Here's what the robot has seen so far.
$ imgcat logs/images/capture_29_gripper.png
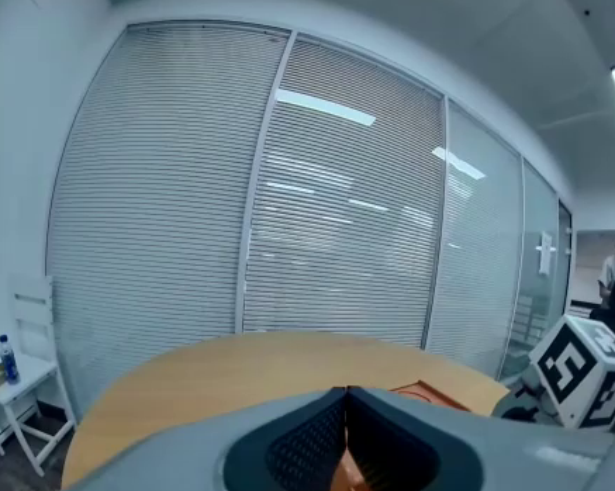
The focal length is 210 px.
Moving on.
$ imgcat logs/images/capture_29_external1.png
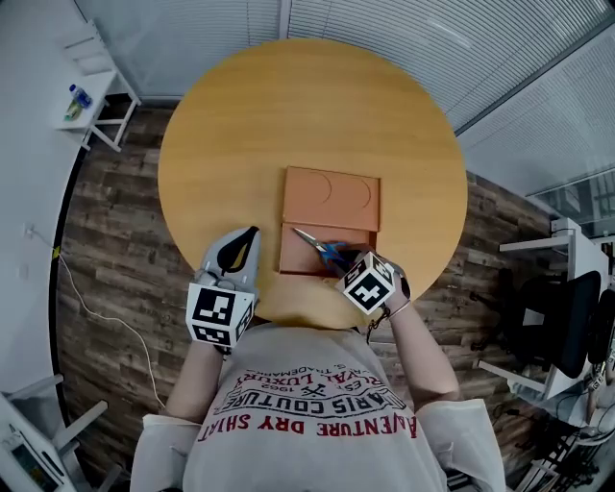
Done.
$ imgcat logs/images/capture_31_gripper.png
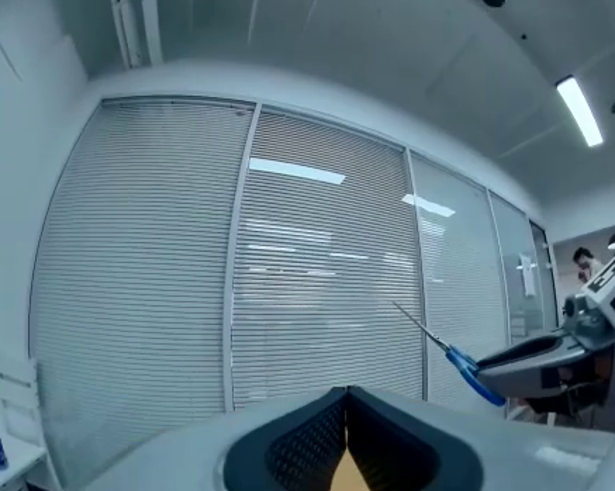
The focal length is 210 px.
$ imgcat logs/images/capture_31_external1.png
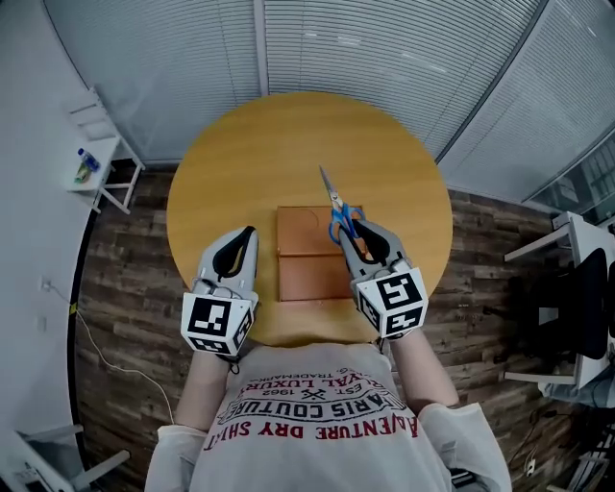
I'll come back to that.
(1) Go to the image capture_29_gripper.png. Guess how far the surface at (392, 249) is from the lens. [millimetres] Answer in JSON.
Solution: {"estimate_mm": 1138}
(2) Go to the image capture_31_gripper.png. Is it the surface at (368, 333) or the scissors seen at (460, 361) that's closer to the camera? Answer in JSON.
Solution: {"estimate": "scissors seen at (460, 361)"}
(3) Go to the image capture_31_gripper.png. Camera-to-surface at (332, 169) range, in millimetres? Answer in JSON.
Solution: {"estimate_mm": 1322}
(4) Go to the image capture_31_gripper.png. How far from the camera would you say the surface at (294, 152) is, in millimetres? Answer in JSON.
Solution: {"estimate_mm": 1292}
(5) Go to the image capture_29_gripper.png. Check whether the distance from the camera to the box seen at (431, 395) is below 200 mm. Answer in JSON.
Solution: {"estimate": false}
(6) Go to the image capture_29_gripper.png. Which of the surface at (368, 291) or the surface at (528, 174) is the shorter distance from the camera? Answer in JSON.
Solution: {"estimate": "surface at (368, 291)"}
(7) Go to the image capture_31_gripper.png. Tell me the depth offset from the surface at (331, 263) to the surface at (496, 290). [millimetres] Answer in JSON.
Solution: {"estimate_mm": 295}
